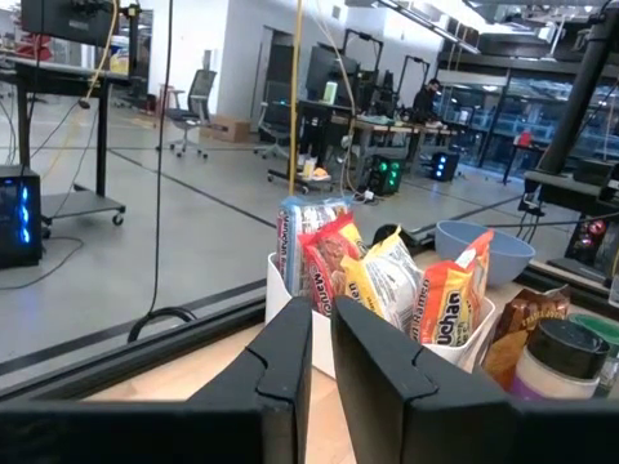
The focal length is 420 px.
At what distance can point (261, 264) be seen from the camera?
2.613 m

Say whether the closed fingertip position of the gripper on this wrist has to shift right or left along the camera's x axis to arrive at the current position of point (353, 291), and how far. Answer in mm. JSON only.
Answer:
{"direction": "right", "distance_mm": 34}

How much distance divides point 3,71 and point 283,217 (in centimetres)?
236.0

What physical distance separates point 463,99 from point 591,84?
469.5cm

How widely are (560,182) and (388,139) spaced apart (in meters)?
4.456

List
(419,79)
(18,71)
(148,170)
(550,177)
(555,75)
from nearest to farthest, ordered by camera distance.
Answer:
(550,177) → (18,71) → (148,170) → (555,75) → (419,79)

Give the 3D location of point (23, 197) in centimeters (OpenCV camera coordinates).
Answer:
(-143.2, -17.1, 198.2)

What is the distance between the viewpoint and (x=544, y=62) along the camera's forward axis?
192.77 inches

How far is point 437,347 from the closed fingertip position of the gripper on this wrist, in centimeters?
23.0

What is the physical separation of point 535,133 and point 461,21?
1.619 metres

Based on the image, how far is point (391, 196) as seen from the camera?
16.151 feet

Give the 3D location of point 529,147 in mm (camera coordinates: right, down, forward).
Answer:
(2538, -978, 5027)

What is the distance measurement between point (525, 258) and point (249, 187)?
3.783 metres

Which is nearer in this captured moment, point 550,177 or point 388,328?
point 388,328

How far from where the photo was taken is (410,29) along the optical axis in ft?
17.851

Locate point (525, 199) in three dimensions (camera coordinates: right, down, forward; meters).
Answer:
(0.582, -0.089, 1.172)

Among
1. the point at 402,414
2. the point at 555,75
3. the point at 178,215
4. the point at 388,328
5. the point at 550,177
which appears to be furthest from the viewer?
the point at 555,75

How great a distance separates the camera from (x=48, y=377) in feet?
0.921

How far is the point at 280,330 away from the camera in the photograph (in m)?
0.083

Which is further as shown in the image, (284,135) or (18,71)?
(284,135)

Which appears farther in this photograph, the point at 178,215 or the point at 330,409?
the point at 178,215

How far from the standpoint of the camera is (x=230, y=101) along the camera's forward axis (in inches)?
222.76

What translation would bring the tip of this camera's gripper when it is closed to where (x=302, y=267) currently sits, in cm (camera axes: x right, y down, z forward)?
(-0.9, 1.2, 26.6)

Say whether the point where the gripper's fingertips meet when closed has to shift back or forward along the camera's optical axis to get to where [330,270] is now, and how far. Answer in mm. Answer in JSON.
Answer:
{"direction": "forward", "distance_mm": 257}

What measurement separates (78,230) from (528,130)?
489.4cm

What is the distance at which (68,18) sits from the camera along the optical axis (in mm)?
1749

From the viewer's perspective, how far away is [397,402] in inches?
2.50
